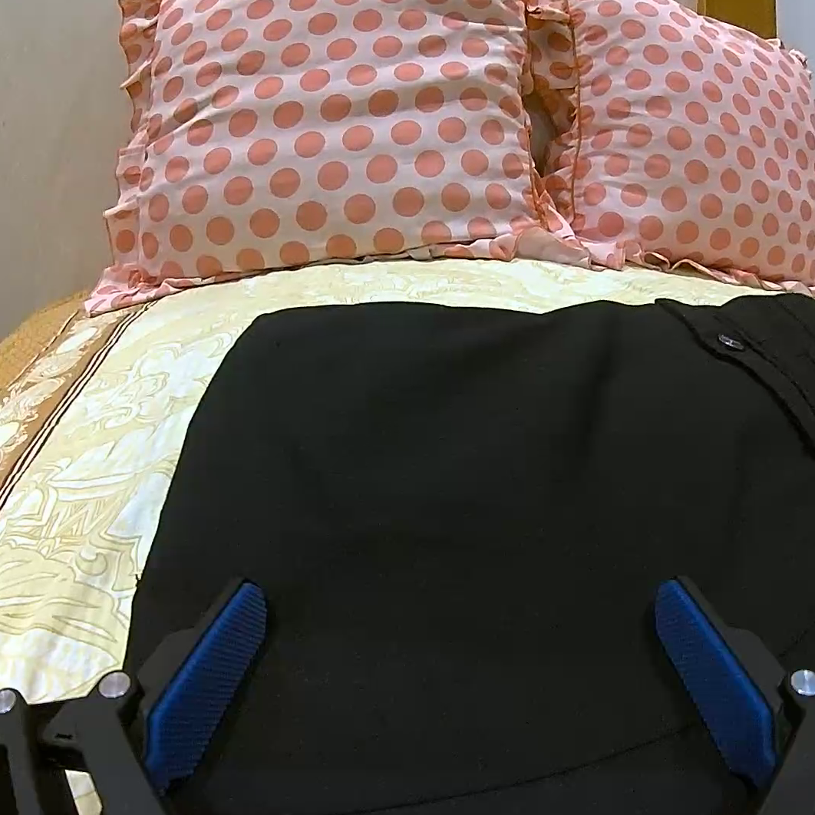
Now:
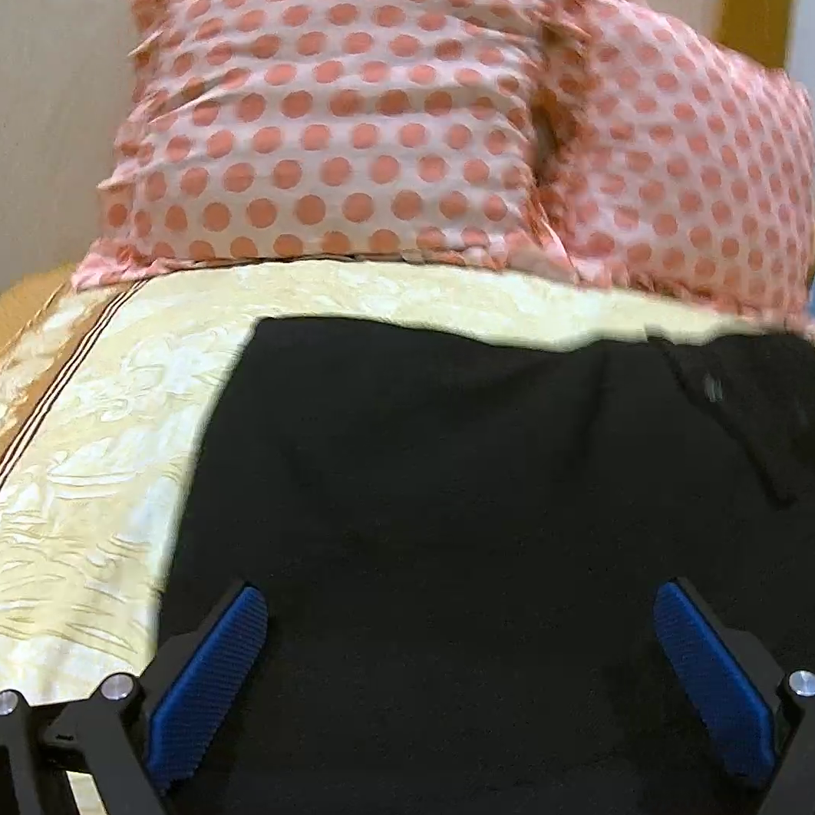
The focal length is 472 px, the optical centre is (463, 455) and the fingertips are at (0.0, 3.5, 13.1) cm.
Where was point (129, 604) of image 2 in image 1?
[116, 596]
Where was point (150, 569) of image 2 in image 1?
[138, 561]
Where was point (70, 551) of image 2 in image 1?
[66, 549]
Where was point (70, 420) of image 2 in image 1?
[75, 430]
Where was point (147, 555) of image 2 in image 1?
[136, 549]
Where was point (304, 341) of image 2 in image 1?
[298, 333]
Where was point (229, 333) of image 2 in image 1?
[232, 337]
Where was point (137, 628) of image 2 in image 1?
[120, 619]
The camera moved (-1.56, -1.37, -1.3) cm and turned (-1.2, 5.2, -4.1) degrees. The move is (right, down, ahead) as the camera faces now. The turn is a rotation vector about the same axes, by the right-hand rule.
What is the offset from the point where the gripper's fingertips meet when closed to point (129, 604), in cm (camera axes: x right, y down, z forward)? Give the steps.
Same point in image 1: (116, 596)
Lens distortion: too large to triangulate
Depth ≈ 11.7 cm
Right of the camera ≈ -10.6 cm
Down from the camera ≈ 4.7 cm
From the fingertips = (right, down, depth) − fingertips = (-10.6, 4.7, 11.7) − (0.0, 3.5, 13.1) = (-10.6, 1.2, -1.4) cm
Would closing now pinch that exact spot? no
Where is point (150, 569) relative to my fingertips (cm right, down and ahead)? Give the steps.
Same point in image 1: (138, 561)
Lens distortion: too large to triangulate
Depth ≈ 12.9 cm
Right of the camera ≈ -10.5 cm
Down from the camera ≈ 3.8 cm
From the fingertips = (right, down, depth) − fingertips = (-10.5, 3.8, 12.9) − (0.0, 3.5, 13.1) = (-10.5, 0.3, -0.2) cm
Would closing now pinch that exact spot? no
